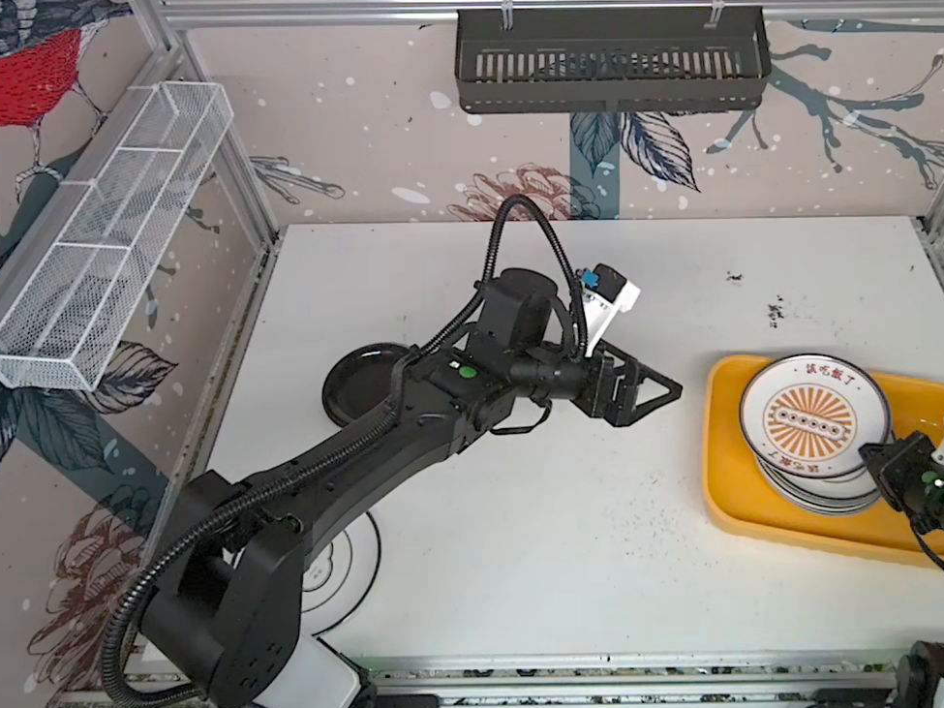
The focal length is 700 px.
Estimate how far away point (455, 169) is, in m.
1.180
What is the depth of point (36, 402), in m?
0.753
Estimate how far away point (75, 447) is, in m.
0.809
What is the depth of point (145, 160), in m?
0.881
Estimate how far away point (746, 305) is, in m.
1.130
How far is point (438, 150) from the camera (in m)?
1.146
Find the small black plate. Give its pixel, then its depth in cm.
(347, 377), 102.0 cm
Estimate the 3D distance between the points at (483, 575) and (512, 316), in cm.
39.2
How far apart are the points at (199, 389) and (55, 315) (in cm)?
37.9
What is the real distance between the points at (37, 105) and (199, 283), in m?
0.444
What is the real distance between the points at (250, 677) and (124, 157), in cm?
63.9
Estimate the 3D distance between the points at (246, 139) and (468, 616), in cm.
79.9
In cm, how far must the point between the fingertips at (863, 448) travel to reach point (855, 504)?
7.3
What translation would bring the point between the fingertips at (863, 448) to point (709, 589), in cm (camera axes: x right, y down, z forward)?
-18.3, 17.1, 0.7
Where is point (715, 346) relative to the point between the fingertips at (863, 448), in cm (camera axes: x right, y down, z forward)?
-12.8, -10.4, 22.9
